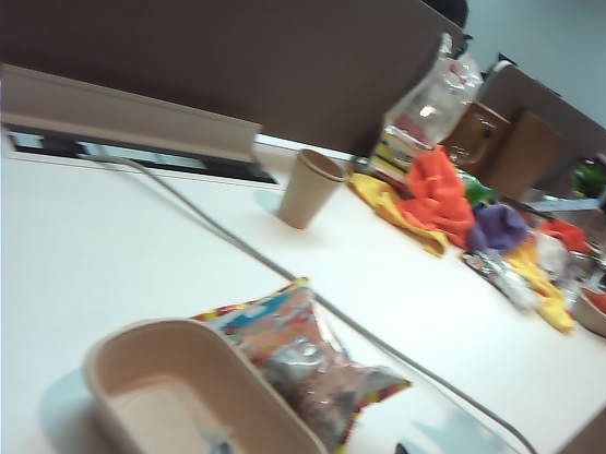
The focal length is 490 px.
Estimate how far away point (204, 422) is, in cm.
38.7
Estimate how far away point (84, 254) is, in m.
0.467
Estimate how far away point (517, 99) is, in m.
1.310
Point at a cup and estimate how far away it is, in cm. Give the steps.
Pixel: (317, 175)
Edges: (283, 218), (328, 158)
Apparent size = sqrt((328 - 283)^2 + (218 - 158)^2) = 75 px
Actual size: about 11.1 cm
Depth = focal length * actual size / apparent size = 490 * 11.1 / 75 = 72.5 cm
